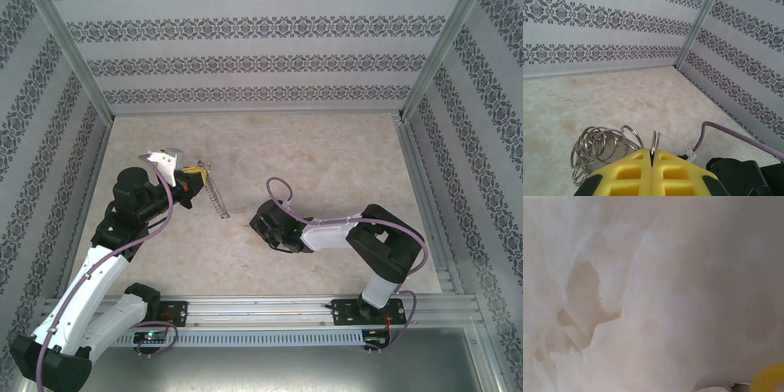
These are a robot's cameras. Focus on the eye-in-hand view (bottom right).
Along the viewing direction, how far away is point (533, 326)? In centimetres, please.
Around 18.3 cm.
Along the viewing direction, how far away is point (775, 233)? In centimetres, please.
Around 7.8 cm.
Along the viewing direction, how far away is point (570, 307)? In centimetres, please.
Around 15.2 cm.
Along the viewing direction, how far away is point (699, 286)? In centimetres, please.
Around 9.7 cm.
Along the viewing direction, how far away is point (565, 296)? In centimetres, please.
Around 15.4 cm.
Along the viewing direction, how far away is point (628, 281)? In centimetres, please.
Around 12.0 cm.
